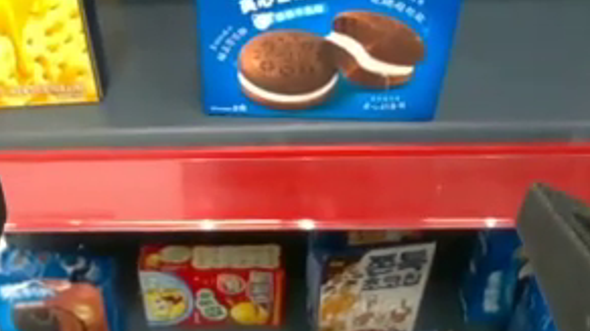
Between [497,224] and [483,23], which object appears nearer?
[497,224]

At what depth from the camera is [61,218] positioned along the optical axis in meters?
0.32

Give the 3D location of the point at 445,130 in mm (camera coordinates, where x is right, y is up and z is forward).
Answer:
(68, 15, 320)

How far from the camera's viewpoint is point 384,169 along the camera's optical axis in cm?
31.8

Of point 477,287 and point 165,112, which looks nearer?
point 165,112

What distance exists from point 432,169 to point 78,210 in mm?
171

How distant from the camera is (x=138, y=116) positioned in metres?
0.32

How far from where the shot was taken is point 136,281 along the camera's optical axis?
713 mm

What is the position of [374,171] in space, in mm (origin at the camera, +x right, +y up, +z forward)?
(36, -3, 318)

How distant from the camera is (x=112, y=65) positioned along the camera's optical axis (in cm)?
35.7

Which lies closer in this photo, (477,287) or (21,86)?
(21,86)

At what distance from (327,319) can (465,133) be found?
0.37 m

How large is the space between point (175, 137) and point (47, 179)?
0.07 m

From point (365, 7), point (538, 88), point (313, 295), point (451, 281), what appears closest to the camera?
point (365, 7)

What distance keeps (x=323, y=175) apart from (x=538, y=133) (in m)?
0.10

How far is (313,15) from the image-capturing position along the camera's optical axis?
0.958ft

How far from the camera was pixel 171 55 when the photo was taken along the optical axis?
36.5 cm

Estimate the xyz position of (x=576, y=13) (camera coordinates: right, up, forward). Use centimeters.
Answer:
(15.8, 8.4, 40.7)

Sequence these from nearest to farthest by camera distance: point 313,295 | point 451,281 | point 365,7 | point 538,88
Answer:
point 365,7 < point 538,88 < point 313,295 < point 451,281

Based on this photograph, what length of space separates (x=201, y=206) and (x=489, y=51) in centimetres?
17.5

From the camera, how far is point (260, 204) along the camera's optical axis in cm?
31.9

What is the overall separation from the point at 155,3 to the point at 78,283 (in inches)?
12.89

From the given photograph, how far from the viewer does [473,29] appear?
0.39m
